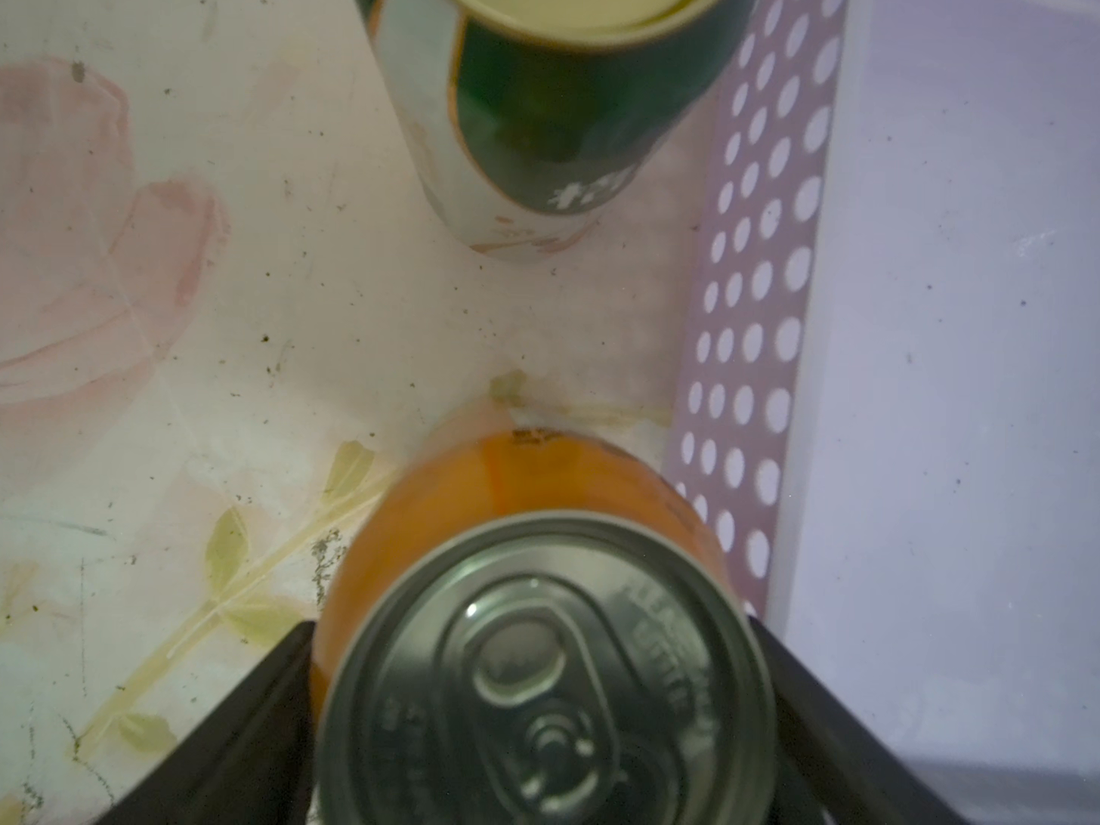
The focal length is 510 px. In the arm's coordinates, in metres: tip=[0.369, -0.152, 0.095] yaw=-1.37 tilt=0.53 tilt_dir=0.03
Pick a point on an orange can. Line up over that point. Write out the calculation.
Orange can: at (539, 648)
Spot straight below the gripper: (526, 648)
Gap right in the image ≈ -0.002 m
Gap up in the image ≈ 0.016 m
Image right, in the arm's axes = (cos(yaw), sin(yaw)) = (cos(-1.37), sin(-1.37)) = (0.199, -0.980)
Image up, in the arm's axes = (-sin(yaw), cos(yaw)) = (0.980, 0.199)
Move = gap right × image right + gap up × image up = -0.002 × (0.199, -0.980) + 0.016 × (0.980, 0.199) = (0.015, 0.005) m
New position = tip + move = (0.369, -0.152) + (0.015, 0.005) = (0.384, -0.147) m
Distance to move = √(0.015² + 0.005²) = 0.016 m
Already lined up (within 0.02 m)? 0.016 < 0.02, so yes
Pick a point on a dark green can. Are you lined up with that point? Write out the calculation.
Dark green can: at (539, 99)
Spot straight below the gripper: (526, 648)
Gap right in the image ≈ -0.001 m
Gap up in the image ≈ 0.083 m
Image right, in the arm's axes = (cos(yaw), sin(yaw)) = (cos(-1.37), sin(-1.37)) = (0.199, -0.980)
Image up, in the arm's axes = (-sin(yaw), cos(yaw)) = (0.980, 0.199)
Move = gap right × image right + gap up × image up = -0.001 × (0.199, -0.980) + 0.083 × (0.980, 0.199) = (0.081, 0.017) m
New position = tip + move = (0.369, -0.152) + (0.081, 0.017) = (0.450, -0.135) m
Distance to move = √(0.081² + 0.017²) = 0.083 m
Lined up (within 0.02 m)? 0.083 ≥ 0.02, so no
